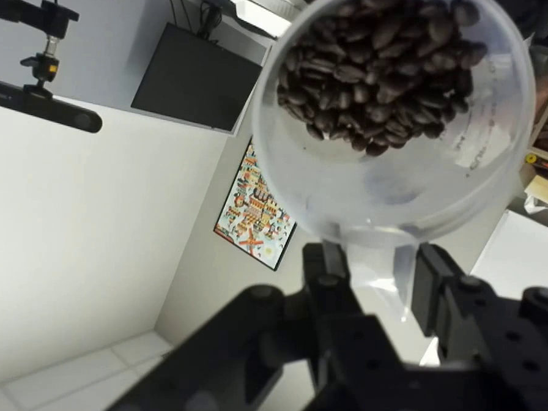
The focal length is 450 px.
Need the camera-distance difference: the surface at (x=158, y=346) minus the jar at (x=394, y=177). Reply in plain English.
Behind the jar at (x=394, y=177), at a greater camera distance, sits the surface at (x=158, y=346), by 2.73 metres.
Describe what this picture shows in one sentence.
A black robotic gripper holds a clear container of dark brown coffee beans in a room with pale walls, a dark screen and a colourful picture in the background.
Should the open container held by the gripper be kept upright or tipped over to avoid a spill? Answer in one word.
Upright
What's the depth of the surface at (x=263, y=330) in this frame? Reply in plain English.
The z-distance from the camera to the surface at (x=263, y=330) is 0.11 metres.
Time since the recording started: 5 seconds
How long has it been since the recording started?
It has been 5 seconds since the recording started.
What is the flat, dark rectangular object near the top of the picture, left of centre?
It looks like a black screen or monitor.
